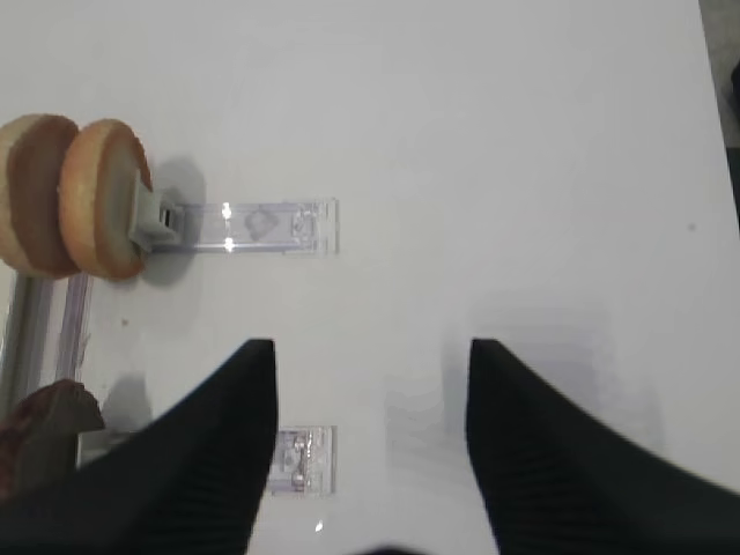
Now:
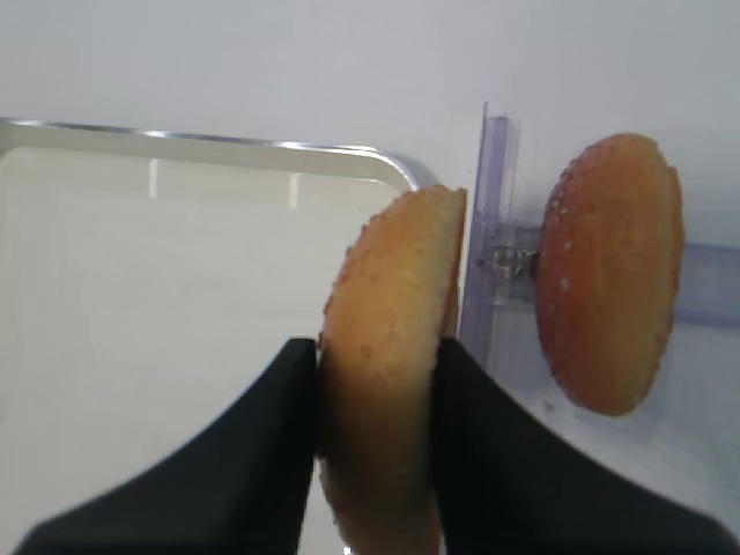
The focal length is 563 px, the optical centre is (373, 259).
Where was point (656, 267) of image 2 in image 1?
[87, 168]
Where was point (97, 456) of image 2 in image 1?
out of view
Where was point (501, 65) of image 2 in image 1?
[97, 115]
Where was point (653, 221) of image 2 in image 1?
[89, 147]
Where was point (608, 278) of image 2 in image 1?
[67, 177]
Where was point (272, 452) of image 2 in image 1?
on the gripper
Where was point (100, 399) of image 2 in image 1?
out of view
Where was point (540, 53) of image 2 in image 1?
[120, 108]
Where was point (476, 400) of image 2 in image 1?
on the gripper
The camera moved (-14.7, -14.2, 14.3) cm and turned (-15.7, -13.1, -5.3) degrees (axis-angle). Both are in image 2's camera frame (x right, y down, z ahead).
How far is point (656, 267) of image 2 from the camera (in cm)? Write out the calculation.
In image 1: (87, 168)
Lens distortion: small
With the camera's turn undone = (87, 168) rotated by (15.7, 13.1, 5.3) degrees = (234, -8)
Parallax in x = 234 - 656 = -422 px
Pixels from centre = 234 - 373 = -139 px
Depth = (focal length · move right - pixels from centre · move ahead) / parallax = (563 · (-14.7) - (-139) · 14.3) / (-422) = (-8276.1 - (-1987.7)) / (-422) = -6288.4 / (-422) = 14.9 cm
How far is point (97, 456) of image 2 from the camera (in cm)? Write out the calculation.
In image 1: out of view, so can't triangulate
Depth by eye ≈ 30.3 cm
